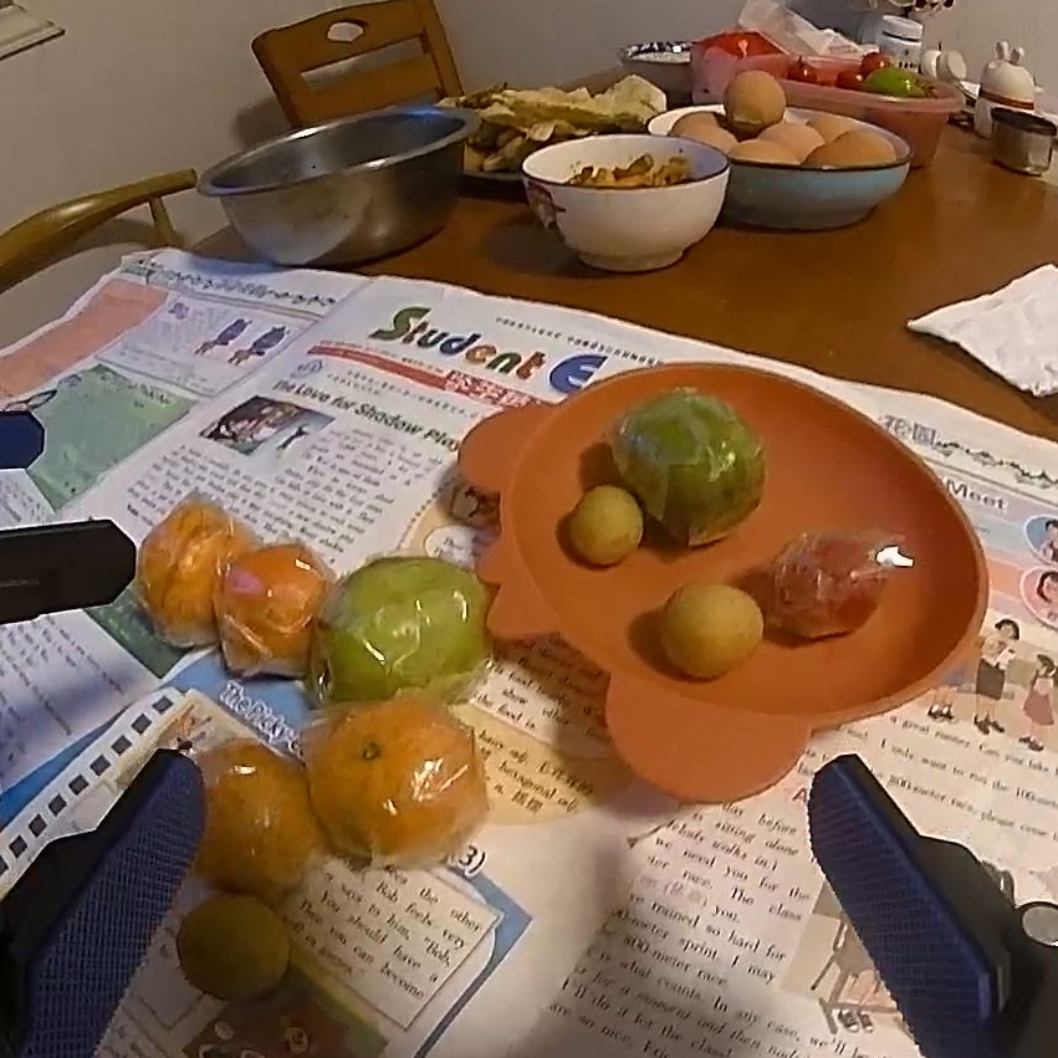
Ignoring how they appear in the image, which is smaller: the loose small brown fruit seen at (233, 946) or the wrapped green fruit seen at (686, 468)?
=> the loose small brown fruit
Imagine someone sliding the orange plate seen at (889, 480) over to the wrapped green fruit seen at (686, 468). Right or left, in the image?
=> left
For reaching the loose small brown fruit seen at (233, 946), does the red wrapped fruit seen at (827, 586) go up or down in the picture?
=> down
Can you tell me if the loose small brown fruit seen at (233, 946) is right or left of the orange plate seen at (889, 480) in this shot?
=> left
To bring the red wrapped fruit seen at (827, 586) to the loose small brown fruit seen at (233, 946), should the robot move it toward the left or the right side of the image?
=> left
